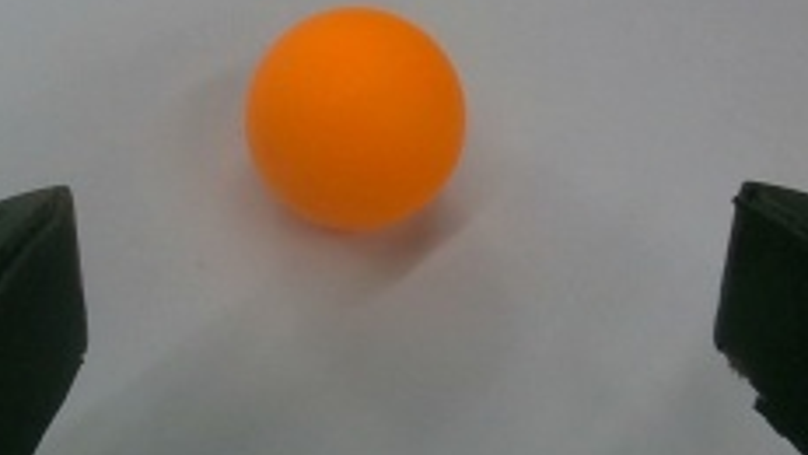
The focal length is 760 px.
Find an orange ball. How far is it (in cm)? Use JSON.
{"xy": [355, 96], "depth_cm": 12.3}
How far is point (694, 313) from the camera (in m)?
0.146
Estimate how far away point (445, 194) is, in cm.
15.6
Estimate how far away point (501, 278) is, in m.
0.146
